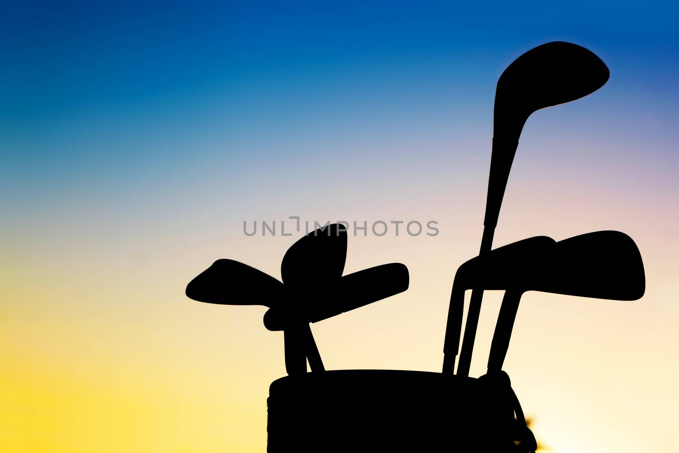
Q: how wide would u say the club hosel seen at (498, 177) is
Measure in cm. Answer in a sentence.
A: The real-world width of the club hosel seen at (498, 177) is close to 1.7 centimetres.
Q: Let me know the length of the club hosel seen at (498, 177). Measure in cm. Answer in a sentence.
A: Measured end to end, the club hosel seen at (498, 177) is approximately 8.0 centimetres.
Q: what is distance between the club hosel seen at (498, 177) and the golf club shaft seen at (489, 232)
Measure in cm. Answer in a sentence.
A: A string stretched from the club hosel seen at (498, 177) to the golf club shaft seen at (489, 232) would measure 4.9 centimetres.
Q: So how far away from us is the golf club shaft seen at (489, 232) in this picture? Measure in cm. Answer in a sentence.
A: From where the picture was taken, the golf club shaft seen at (489, 232) is about 70.2 centimetres away.
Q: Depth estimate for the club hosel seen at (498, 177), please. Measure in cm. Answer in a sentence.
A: The club hosel seen at (498, 177) appears at a camera distance of 70.1 centimetres.
